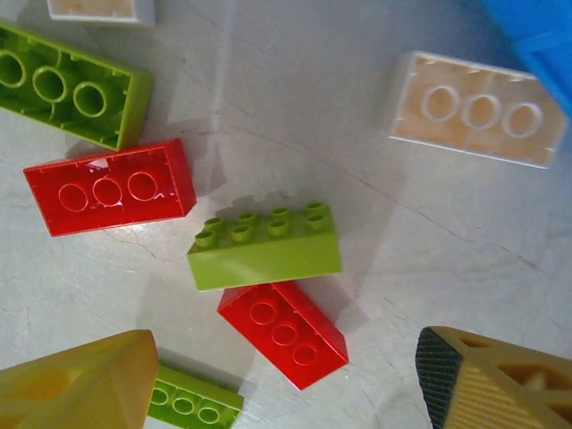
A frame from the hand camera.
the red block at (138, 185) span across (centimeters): 3
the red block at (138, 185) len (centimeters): 7
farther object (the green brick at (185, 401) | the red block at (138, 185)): green brick
